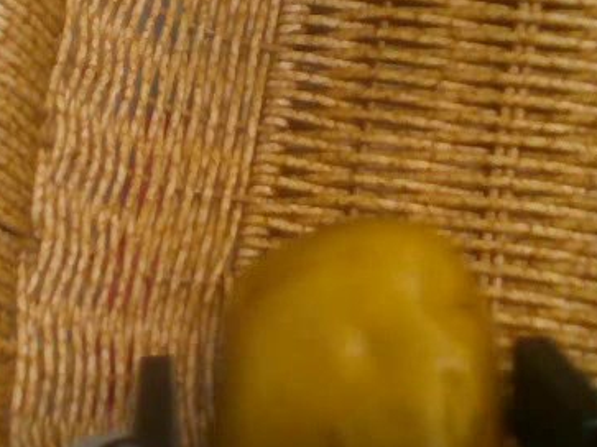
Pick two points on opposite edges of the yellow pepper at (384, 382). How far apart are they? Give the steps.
Physical span: about 5.7 cm
Edge pixels: (215, 396), (502, 373)
Span in pixels = sqrt((502 - 215)^2 + (396 - 373)^2) = 288 px
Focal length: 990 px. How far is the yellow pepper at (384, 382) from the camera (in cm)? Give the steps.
Distance from the camera = focal length * physical span / span in pixels = 990 * 5.7 / 288 = 19.6 cm
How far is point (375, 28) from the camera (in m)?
0.249
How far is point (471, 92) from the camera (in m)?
0.238
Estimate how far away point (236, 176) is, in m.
0.249
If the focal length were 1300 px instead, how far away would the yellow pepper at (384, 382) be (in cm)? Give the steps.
Distance from the camera = focal length * physical span / span in pixels = 1300 * 5.7 / 288 = 25.7 cm
